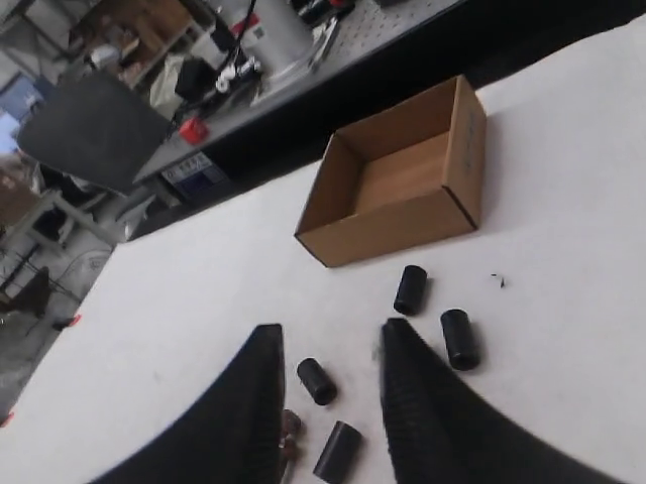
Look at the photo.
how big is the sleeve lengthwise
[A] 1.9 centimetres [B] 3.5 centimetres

B

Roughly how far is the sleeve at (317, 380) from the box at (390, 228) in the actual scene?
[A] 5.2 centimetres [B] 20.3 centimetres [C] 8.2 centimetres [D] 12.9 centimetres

D

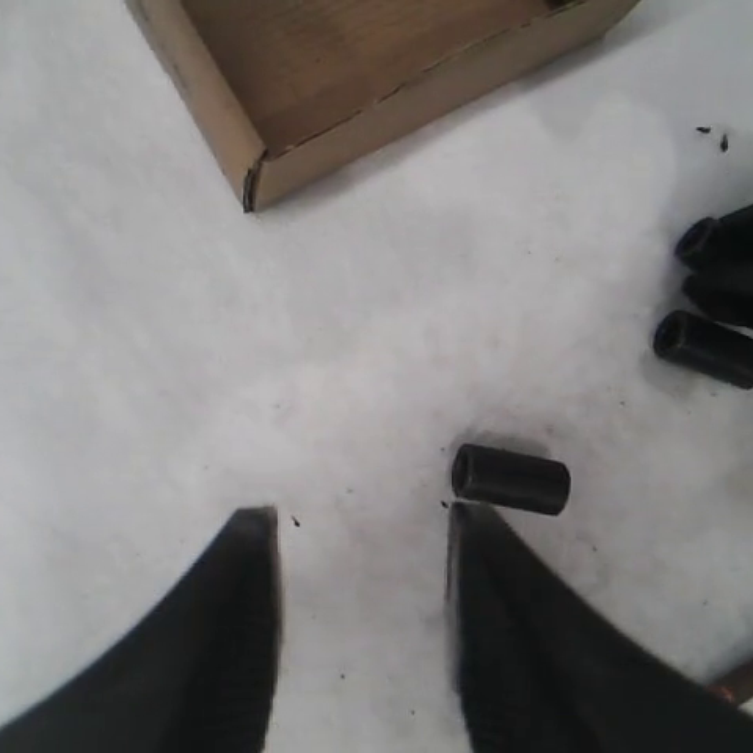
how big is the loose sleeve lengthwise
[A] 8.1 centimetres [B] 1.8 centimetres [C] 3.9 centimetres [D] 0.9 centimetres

C

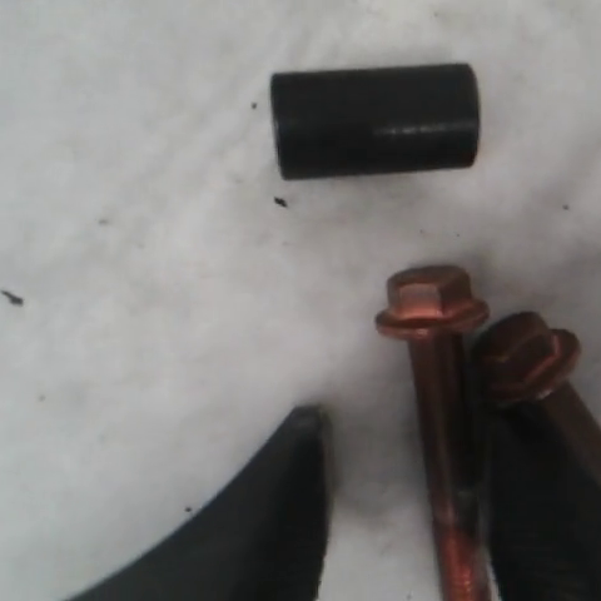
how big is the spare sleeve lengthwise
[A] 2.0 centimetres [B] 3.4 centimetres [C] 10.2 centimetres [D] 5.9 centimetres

B

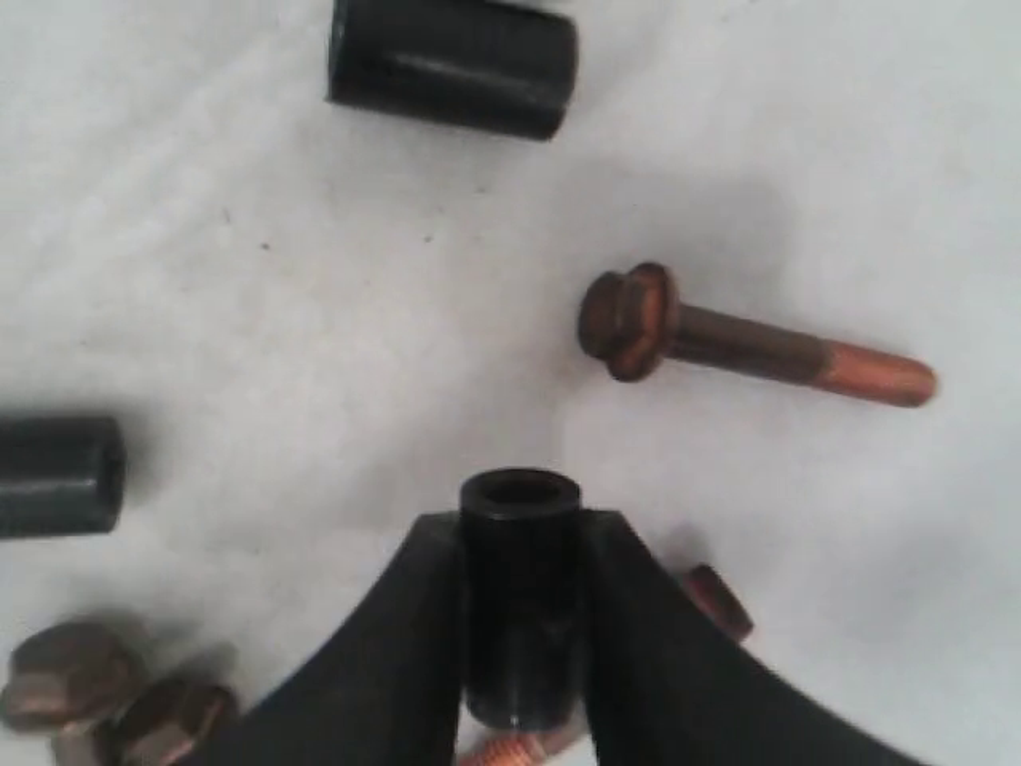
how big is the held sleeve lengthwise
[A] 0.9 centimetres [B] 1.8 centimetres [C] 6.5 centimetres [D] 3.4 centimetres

D

